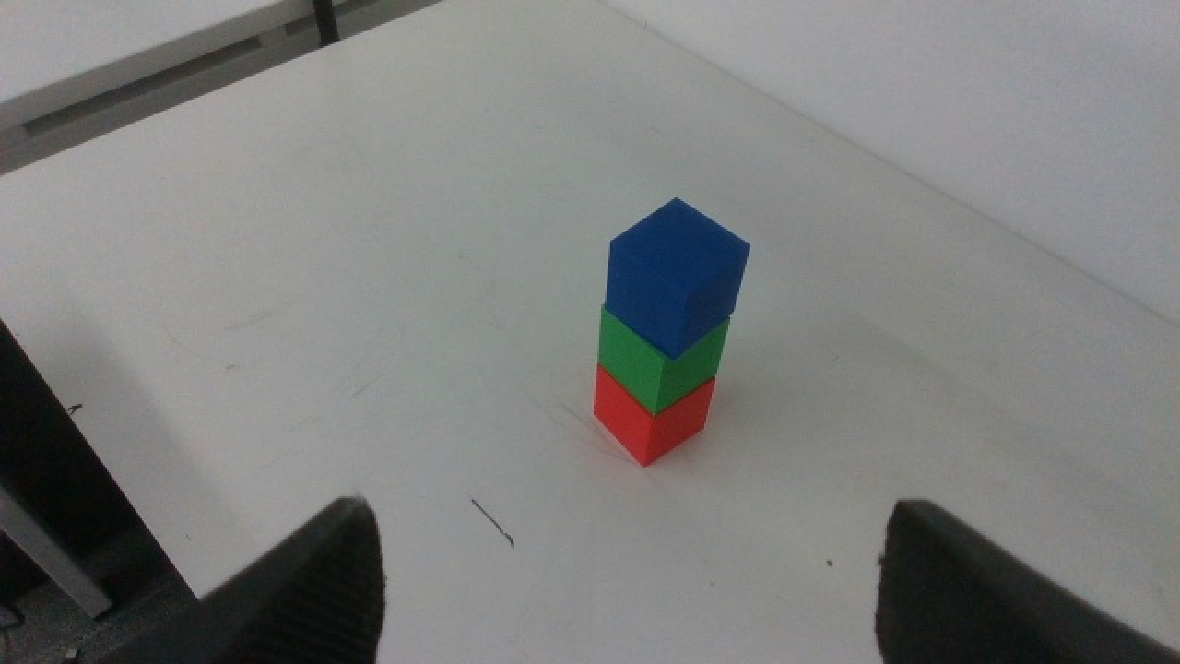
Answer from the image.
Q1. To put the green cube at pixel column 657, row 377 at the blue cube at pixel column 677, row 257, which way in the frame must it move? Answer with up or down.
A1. up

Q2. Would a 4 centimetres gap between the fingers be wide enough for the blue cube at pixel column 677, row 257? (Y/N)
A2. N

